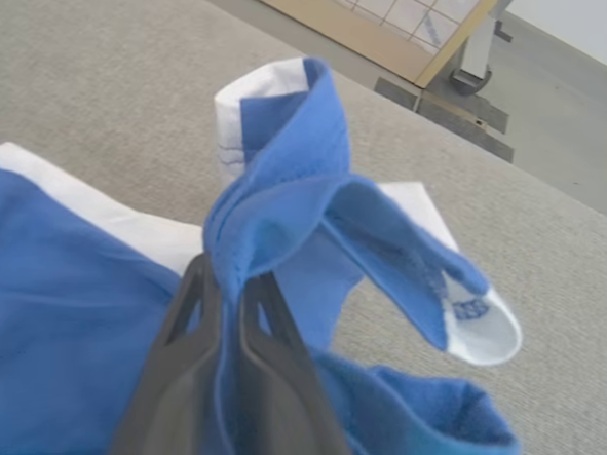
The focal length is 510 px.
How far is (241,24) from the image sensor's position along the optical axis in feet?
1.093

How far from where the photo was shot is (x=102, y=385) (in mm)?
159

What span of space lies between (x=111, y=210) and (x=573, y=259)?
263 mm

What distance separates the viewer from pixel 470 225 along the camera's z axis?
0.986 ft

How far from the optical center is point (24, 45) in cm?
24.6

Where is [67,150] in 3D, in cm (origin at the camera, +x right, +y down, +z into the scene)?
(-11.2, -3.7, 22.8)

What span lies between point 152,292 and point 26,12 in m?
0.190

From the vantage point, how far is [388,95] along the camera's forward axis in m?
0.840

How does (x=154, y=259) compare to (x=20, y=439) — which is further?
(x=154, y=259)

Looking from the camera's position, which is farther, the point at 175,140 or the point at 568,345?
the point at 568,345

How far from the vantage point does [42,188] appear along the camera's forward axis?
0.180 metres

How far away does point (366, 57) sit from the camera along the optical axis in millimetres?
858

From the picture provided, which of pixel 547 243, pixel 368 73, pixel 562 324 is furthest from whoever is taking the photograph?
pixel 368 73

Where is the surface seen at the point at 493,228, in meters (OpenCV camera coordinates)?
(0.104, 0.000, 0.307)

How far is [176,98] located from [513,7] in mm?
809

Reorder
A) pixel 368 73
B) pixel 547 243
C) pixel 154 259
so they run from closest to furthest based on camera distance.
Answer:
pixel 154 259 → pixel 547 243 → pixel 368 73

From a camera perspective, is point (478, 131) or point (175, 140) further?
point (478, 131)

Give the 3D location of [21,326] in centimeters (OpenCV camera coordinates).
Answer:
(-9.2, 3.3, 15.4)

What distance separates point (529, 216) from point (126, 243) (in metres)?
0.242

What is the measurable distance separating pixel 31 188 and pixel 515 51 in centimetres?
98.3

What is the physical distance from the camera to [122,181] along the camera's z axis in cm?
23.2

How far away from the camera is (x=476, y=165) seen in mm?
336

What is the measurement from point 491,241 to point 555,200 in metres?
0.074
